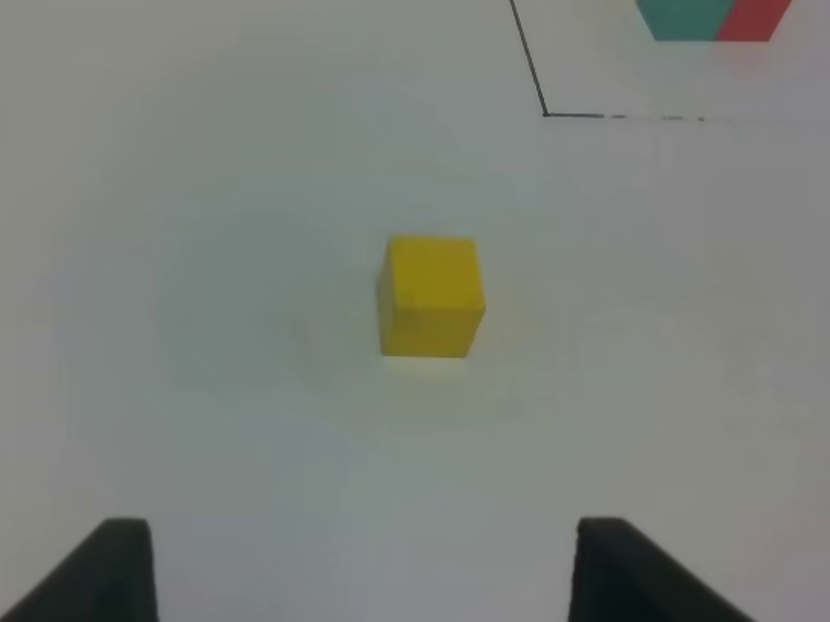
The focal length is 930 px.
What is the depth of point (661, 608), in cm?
9.5
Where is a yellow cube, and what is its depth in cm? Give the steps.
Pixel: (432, 300)
Opposite edges: (431, 237), (431, 355)
Size in pixels = 355 − 237 = 118 px
Actual size ≈ 5.2 cm
Distance from the camera = focal length × actual size / size in pixels = 930 × 5.2 / 118 = 41.0 cm
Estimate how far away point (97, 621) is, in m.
0.10
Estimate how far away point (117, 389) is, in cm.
39.0
